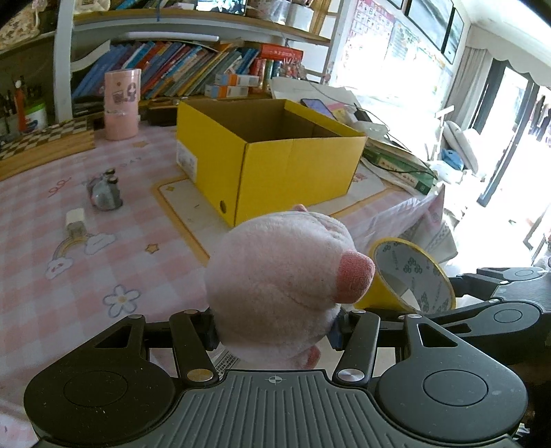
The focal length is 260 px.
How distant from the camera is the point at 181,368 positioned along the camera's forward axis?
62 millimetres

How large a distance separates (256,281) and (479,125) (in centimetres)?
432.5

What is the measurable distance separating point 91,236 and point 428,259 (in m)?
0.38

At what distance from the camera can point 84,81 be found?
18.16 inches

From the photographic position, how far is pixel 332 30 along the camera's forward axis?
79.6 cm

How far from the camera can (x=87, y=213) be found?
28.9 cm

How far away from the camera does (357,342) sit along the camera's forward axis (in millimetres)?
76

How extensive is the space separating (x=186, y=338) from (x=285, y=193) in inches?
11.05

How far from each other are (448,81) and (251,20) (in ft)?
10.34

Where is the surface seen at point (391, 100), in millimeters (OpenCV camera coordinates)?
(921, -1101, 1718)

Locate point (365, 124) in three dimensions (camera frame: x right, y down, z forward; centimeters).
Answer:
(27.0, -34.2, 69.7)

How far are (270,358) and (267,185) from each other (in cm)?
23.6

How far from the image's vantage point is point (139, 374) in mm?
55

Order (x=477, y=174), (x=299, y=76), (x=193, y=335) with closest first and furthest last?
(x=193, y=335) < (x=299, y=76) < (x=477, y=174)

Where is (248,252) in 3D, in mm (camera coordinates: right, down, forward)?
(-11, 6, 97)

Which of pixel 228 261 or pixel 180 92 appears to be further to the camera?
pixel 180 92

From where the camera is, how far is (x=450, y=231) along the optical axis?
81.9 centimetres

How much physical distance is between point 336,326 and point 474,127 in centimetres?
428.5

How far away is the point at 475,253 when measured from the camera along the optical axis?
6.087 ft

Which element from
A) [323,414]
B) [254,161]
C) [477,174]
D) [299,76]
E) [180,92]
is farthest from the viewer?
[477,174]

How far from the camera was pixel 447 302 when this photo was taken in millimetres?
178

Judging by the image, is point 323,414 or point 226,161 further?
point 226,161

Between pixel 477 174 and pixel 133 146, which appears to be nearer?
pixel 133 146
